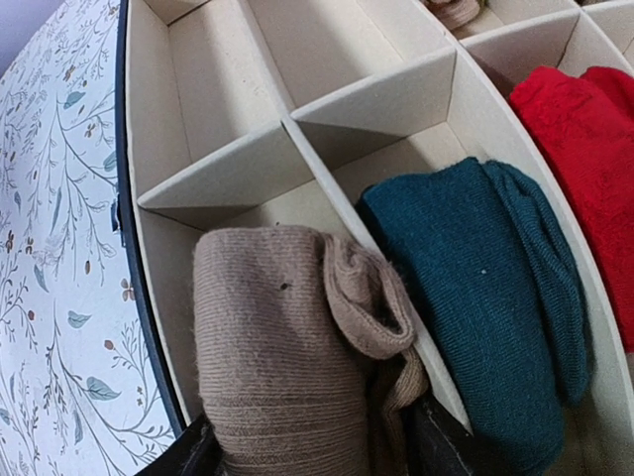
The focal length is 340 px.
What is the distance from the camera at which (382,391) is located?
7.9 centimetres

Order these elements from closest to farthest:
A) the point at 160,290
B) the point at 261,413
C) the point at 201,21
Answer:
the point at 261,413 < the point at 160,290 < the point at 201,21

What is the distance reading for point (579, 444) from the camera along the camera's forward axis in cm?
8.7

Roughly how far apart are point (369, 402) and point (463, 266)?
4.1 cm

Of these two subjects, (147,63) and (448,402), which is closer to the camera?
(448,402)

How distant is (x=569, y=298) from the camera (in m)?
0.068

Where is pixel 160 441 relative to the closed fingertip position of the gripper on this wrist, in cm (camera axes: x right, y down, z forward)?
(-8.1, 5.2, 4.3)

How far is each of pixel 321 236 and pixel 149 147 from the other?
8.5 centimetres

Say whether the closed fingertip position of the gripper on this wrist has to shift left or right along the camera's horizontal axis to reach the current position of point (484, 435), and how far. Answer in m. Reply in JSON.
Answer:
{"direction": "right", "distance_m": 0.039}

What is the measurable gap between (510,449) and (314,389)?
0.172 ft

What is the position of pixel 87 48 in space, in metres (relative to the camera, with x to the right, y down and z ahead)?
(-0.217, -0.176, 0.231)

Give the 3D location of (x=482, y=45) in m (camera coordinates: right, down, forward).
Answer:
(0.051, -0.059, 0.085)

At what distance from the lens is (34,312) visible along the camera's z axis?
0.595 ft

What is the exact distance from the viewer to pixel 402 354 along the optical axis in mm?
77

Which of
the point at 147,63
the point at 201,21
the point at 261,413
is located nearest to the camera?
the point at 261,413

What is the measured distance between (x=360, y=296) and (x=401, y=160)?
0.228ft

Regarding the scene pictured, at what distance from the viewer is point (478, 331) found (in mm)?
70

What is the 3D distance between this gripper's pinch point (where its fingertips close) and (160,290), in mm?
61

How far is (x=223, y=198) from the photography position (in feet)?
0.388

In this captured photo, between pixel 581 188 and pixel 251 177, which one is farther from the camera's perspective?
pixel 251 177

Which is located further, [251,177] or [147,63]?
[147,63]

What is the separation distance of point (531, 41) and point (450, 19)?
49 millimetres

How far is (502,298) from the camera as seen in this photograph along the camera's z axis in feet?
0.229

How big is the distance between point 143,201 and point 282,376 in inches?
2.88

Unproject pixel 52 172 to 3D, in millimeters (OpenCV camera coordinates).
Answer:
(-206, -50, 202)

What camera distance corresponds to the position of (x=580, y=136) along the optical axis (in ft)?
0.228

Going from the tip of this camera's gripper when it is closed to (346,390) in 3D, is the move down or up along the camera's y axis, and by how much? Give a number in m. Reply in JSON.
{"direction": "up", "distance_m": 0.017}
